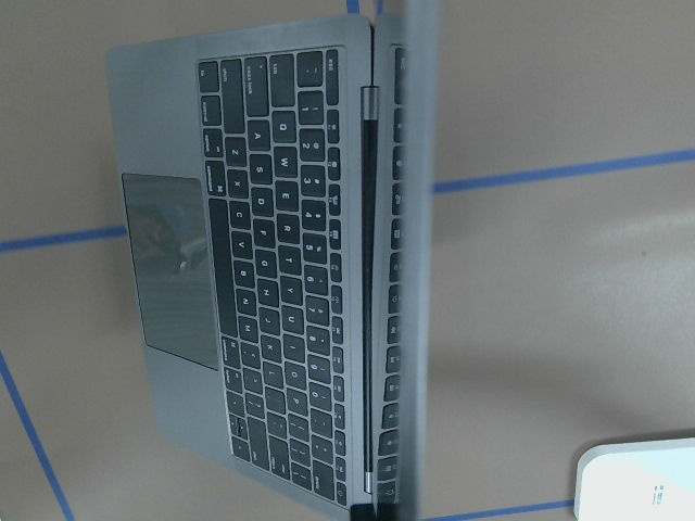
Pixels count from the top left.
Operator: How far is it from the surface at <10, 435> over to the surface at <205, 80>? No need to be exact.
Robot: Roughly 49 centimeters
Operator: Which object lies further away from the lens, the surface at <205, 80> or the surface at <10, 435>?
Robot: The surface at <10, 435>
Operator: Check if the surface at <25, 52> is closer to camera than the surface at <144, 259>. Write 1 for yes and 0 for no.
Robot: 0
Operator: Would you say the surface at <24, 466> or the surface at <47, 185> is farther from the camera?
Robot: The surface at <24, 466>
